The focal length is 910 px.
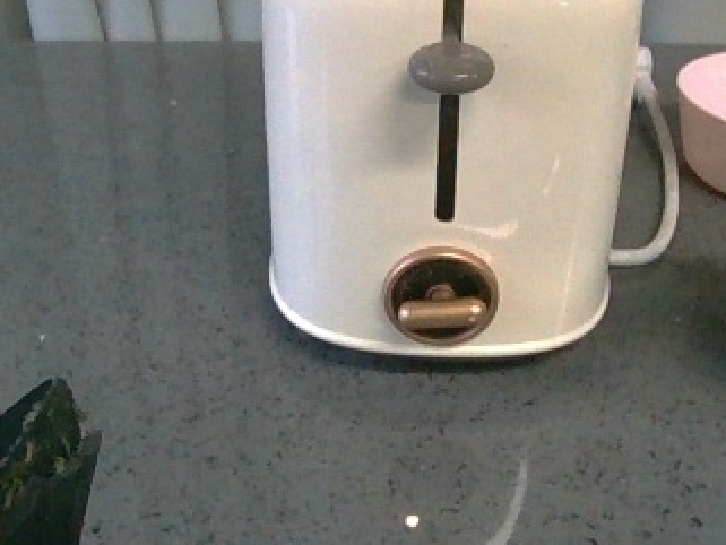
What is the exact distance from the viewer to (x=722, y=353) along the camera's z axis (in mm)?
354

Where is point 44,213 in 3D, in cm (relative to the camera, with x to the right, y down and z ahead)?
(-15.7, -2.9, 44.2)

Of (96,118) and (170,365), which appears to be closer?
(170,365)

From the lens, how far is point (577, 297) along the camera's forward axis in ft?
1.060

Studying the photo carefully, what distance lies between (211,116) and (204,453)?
27.5cm

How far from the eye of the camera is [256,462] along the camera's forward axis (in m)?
0.306

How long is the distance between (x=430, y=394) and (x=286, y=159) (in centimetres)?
10.1

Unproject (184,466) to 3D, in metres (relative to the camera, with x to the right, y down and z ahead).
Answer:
(-0.059, 0.064, 0.304)

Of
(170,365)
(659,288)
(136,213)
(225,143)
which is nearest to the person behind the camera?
(170,365)

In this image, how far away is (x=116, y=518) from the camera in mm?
287

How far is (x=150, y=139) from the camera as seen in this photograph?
20.04 inches

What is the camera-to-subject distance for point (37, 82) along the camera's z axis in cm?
57.7

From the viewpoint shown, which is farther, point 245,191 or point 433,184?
point 245,191

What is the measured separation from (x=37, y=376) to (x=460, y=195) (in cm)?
17.4

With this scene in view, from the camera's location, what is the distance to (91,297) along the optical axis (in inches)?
15.13

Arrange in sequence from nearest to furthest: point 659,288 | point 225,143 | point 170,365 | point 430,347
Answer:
1. point 430,347
2. point 170,365
3. point 659,288
4. point 225,143

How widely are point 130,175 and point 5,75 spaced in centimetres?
18.0

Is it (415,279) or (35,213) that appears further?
(35,213)

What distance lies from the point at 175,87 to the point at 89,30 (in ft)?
0.407

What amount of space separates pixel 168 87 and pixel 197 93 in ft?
0.072

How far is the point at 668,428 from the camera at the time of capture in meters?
0.321

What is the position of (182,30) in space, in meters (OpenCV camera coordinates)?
(-0.131, -0.175, 0.641)

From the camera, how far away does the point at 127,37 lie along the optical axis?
64.3cm
